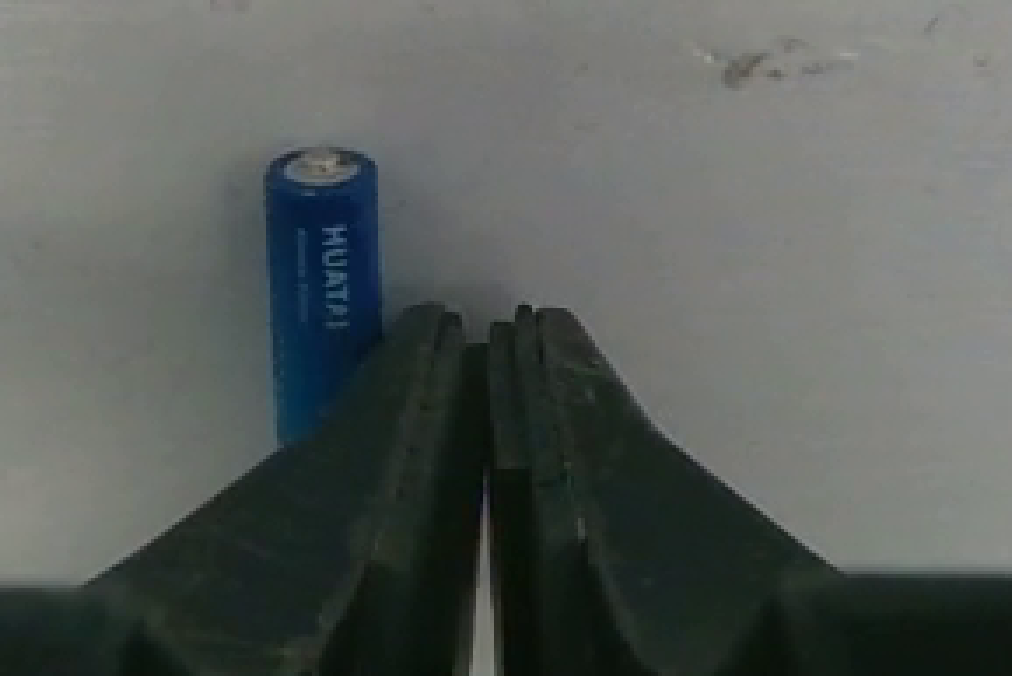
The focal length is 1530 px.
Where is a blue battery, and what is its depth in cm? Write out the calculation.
Position in the image: (323, 292)
Opposite edges: (266, 297), (378, 291)
Span in the image = √((378 - 266)² + (297 - 291)²) = 112 px
Actual span ≈ 1.0 cm
Depth = focal length · actual span / span in the image = 1530 · 1.0 / 112 = 13.7 cm
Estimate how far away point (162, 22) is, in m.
0.133
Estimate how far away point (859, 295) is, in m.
0.161
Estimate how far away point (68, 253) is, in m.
0.139
